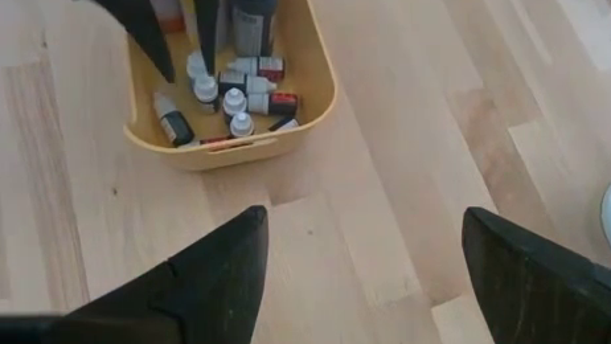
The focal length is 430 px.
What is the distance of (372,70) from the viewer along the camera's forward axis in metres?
0.403

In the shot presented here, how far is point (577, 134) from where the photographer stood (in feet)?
1.331

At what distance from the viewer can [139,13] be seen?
26.2 cm

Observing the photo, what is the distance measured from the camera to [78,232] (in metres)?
0.331

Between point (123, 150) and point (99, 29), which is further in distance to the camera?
point (99, 29)

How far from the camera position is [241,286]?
0.081m

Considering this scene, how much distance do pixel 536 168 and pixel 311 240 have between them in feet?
0.733

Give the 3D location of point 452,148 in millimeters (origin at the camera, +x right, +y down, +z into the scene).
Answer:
(136, -21, 386)

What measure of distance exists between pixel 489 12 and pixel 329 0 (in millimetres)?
175

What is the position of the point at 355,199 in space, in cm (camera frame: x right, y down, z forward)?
(4.2, 2.3, 36.1)

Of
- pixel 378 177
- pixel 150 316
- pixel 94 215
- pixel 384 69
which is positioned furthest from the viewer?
pixel 384 69

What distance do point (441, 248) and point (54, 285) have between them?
0.294 m

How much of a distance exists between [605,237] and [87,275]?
0.434 metres

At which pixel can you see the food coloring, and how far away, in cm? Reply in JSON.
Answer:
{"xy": [236, 95], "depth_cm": 32.5}

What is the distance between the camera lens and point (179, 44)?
38.0 cm

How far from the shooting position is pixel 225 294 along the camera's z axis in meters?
0.073

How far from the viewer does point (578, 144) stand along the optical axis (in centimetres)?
40.2

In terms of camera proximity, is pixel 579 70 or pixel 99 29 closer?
pixel 99 29
